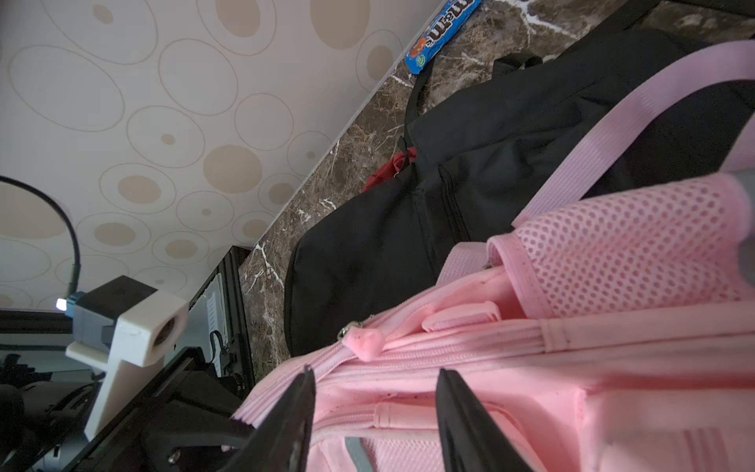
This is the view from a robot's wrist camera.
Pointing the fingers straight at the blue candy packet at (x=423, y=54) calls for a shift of 2.7 in right and 5.4 in up.
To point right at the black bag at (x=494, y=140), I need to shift 4.3 in right and 2.0 in up.
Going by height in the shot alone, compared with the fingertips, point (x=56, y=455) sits lower.
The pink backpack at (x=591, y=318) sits 3.3 in from the gripper's fingertips.
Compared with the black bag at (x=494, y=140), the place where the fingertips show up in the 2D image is lower.
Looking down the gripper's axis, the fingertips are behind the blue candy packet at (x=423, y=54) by 16.5 in.
